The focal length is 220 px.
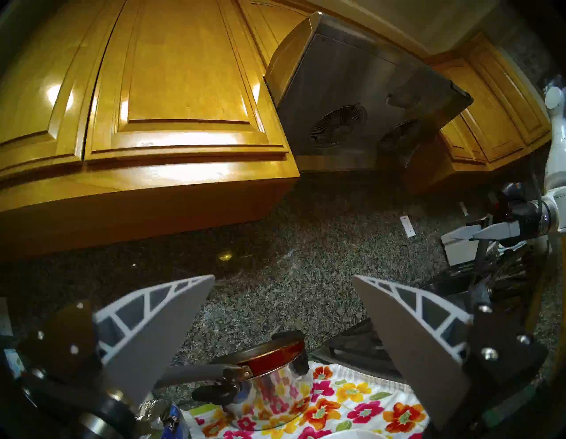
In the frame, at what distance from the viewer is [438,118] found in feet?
2.77

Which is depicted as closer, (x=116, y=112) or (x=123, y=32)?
(x=116, y=112)

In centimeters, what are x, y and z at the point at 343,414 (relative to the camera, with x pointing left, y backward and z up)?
(-9.8, -29.3, -31.0)

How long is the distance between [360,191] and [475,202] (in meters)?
1.40

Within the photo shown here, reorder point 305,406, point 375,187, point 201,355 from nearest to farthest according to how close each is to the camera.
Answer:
1. point 305,406
2. point 201,355
3. point 375,187

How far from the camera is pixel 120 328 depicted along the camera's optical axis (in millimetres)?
63

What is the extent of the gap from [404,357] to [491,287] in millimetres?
439

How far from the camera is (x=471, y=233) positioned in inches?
13.40

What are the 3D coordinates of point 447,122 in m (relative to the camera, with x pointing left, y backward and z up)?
(-0.778, -0.886, 0.464)

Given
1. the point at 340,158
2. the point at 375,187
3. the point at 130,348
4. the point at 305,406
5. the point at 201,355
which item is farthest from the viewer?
the point at 375,187

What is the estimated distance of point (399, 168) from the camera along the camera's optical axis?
1124 millimetres

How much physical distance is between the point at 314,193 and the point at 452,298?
24.76 inches

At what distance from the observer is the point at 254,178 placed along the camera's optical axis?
463mm

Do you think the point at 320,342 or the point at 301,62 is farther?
the point at 320,342

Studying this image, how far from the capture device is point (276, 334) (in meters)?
0.53

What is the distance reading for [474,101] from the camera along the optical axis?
4.394ft

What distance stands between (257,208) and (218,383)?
437 millimetres

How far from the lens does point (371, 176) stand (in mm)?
1068

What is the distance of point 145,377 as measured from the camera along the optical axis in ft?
0.22

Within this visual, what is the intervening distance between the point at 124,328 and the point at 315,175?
35.54 inches

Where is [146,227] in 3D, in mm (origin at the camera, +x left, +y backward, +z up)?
(344, -513, -17)

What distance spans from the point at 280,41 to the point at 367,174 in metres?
0.70

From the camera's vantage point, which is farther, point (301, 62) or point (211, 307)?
point (211, 307)
